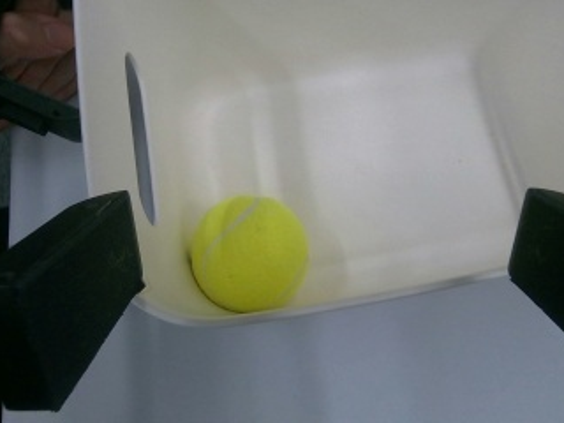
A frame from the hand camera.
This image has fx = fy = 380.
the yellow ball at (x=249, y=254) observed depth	20.8 cm
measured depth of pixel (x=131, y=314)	25.3 cm
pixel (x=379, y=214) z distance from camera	26.8 cm
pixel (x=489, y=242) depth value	26.0 cm
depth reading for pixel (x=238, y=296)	20.7 cm
